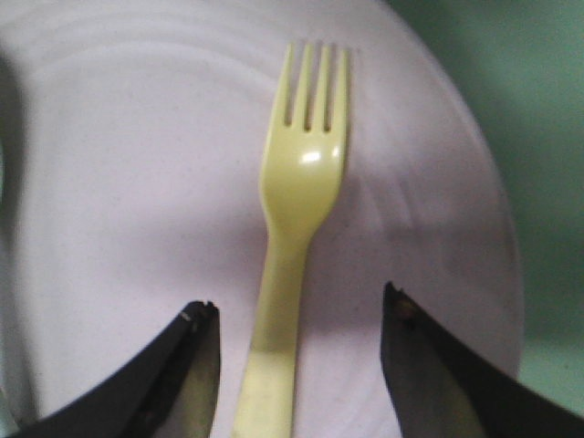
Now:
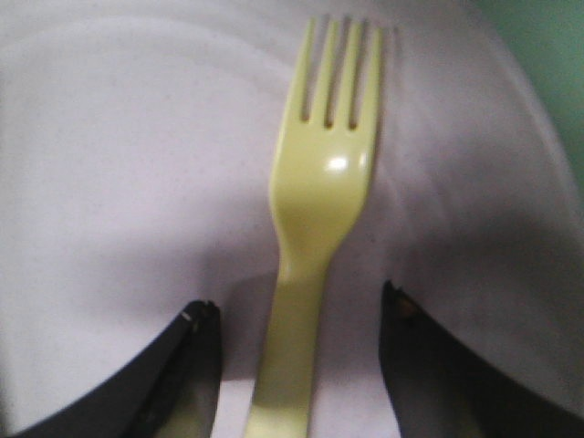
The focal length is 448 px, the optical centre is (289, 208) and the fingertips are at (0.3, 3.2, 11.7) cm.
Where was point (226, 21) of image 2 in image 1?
[224, 45]
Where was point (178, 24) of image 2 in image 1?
[184, 47]
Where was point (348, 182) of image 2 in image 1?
[324, 176]
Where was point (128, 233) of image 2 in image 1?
[143, 221]
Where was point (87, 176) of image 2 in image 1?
[108, 175]
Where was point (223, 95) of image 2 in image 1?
[221, 105]
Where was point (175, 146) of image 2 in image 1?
[182, 148]
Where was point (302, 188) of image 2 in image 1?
[286, 181]
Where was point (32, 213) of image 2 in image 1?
[62, 206]
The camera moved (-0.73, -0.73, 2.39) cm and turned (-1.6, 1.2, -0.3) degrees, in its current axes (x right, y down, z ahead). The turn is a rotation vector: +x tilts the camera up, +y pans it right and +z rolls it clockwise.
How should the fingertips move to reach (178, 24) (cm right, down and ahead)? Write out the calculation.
In image 1: (184, 47)
Lens distortion: small
Corrected for the turn = (184, 47) rotated by (1.6, -1.2, 0.3) degrees = (174, 31)
Parallax in y = 31 − 24 = 7 px, too small to triangulate
Estimated depth ≈ 11.9 cm
Right of the camera = (x − centre x) × depth / focal length = (178 − 289) × 11.9 / 448 = -2.9 cm
Down from the camera = (y − centre y) × depth / focal length = (24 − 208) × 11.9 / 448 = -4.9 cm
Offset = (right, down, depth) − fingertips = (-2.9, -4.9, 11.9) − (0.3, 3.2, 11.7) = (-3.2, -8.1, 0.2) cm
Between the fingers? no
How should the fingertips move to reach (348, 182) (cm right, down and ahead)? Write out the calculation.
In image 1: (324, 176)
Lens distortion: small
Corrected for the turn = (324, 176) rotated by (1.6, -1.2, 0.3) degrees = (315, 164)
Parallax in x = 315 − 348 = -33 px
Pixels from centre = 315 − 289 = 26 px
Depth = (focal length × move right − pixels from centre × move ahead) / parallax = (448 × (-0.73) − 26 × 2.39) / (-33) = (-327.04 − 62.14) / (-33) = -389.18 / (-33) = 11.8 cm
Right of the camera = (x − centre x) × depth / focal length = (348 − 289) × 11.8 / 448 = 1.6 cm
Down from the camera = (y − centre y) × depth / focal length = (182 − 208) × 11.8 / 448 = -0.7 cm
Offset = (right, down, depth) − fingertips = (1.6, -0.7, 11.8) − (0.3, 3.2, 11.7) = (1.3, -3.9, 0.1) cm
Between the fingers? no
